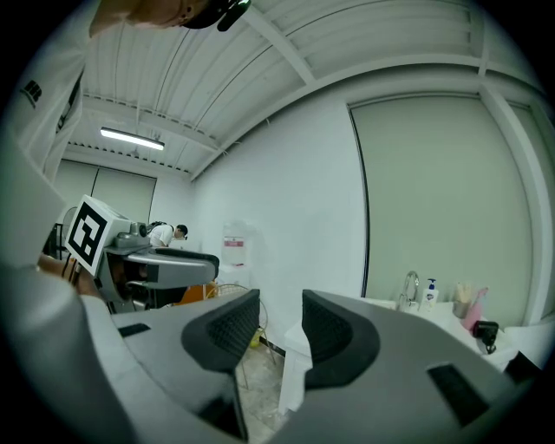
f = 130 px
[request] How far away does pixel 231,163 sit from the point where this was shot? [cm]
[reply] 200.7 centimeters.
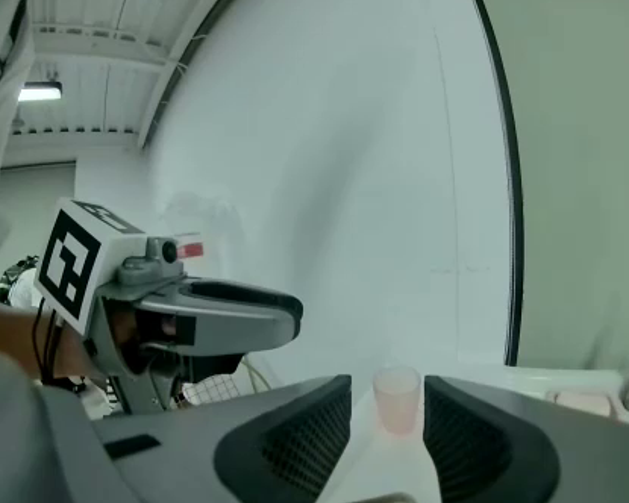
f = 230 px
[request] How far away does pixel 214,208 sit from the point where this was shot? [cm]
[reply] 104.7 centimeters.
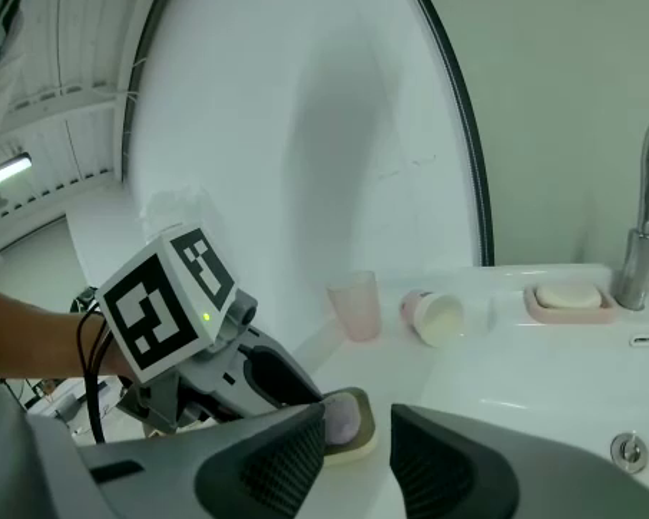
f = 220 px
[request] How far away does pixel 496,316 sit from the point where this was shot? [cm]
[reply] 24.6 centimeters.
